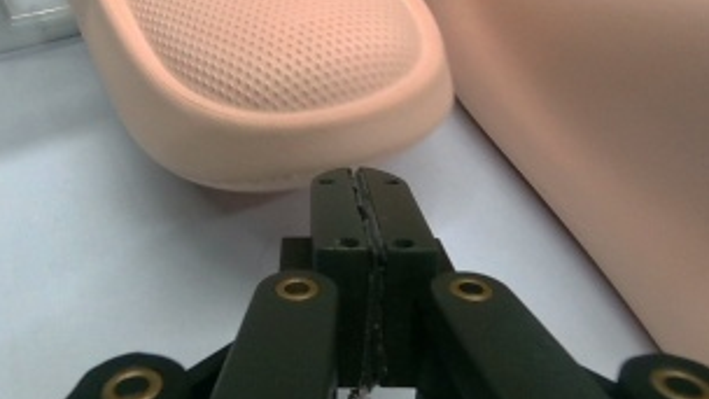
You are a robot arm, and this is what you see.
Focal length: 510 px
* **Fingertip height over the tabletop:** 28 millimetres
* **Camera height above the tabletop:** 125 millimetres
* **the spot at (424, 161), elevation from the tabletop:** 0 millimetres
